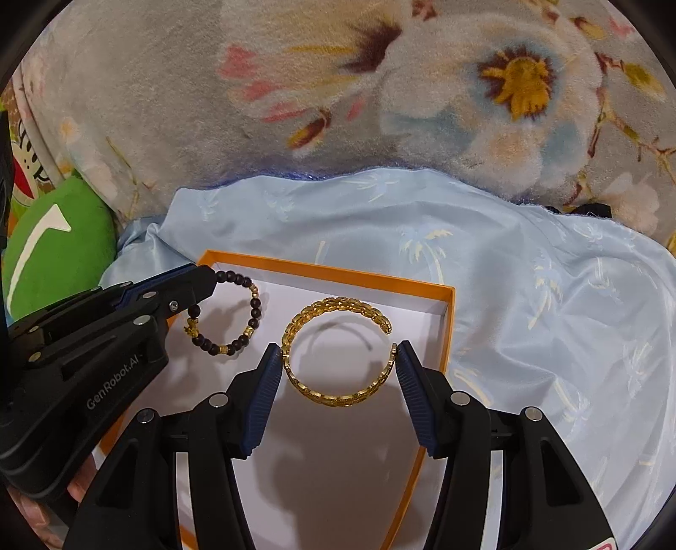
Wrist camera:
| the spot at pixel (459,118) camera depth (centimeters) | 17.1 |
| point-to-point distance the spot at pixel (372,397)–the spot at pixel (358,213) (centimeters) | 13.7 |
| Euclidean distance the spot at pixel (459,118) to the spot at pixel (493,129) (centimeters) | 3.2 |
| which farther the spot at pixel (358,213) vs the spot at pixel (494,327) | spot at pixel (358,213) |
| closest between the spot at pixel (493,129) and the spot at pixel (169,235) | spot at pixel (493,129) |
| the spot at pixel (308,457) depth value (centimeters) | 13.1 |
